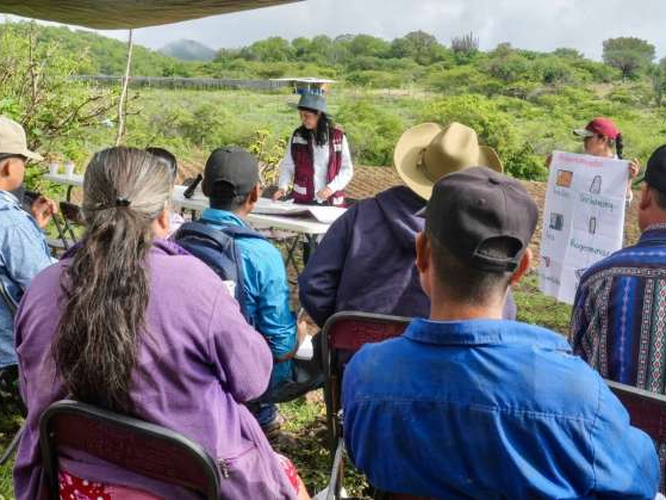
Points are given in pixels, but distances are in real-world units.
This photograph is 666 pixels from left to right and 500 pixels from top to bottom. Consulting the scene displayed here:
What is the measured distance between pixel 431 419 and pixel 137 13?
440 centimetres

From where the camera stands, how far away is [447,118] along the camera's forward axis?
26313 millimetres

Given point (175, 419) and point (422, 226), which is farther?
point (422, 226)

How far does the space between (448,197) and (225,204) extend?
1.58 m

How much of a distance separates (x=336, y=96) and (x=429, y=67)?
83.4 feet

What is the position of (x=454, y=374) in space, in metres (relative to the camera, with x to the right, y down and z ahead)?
(0.20, 0.20, 1.23)

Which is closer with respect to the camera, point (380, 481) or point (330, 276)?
point (380, 481)

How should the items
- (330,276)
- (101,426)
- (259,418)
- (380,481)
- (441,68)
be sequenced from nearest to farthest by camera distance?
(380,481) → (101,426) → (330,276) → (259,418) → (441,68)

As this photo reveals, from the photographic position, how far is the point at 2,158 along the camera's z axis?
333cm

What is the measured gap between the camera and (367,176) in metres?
15.5

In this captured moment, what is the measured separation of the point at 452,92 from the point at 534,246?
4107cm

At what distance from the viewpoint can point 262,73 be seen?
66448 millimetres

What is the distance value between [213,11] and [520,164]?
16.3 meters

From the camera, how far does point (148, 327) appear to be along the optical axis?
1.73 m

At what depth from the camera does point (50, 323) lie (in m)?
1.80

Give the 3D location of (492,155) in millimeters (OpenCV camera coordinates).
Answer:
(588, -346, 2799)

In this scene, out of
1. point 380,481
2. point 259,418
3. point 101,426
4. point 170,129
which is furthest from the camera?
point 170,129

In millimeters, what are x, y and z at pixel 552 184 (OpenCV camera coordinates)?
(1430, -428, 4948)

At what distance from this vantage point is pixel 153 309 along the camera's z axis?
174 cm

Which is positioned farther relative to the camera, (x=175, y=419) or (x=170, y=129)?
(x=170, y=129)

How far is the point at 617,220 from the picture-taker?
14.5 feet

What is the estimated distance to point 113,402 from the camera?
5.68 ft

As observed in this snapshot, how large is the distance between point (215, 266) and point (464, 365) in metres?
1.50
